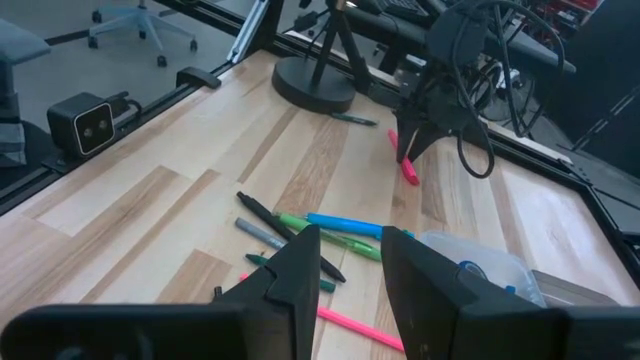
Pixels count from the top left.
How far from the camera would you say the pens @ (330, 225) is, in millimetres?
358 millimeters
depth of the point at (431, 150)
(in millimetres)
585 millimeters
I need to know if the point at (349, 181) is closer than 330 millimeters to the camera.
no
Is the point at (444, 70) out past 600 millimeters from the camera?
no
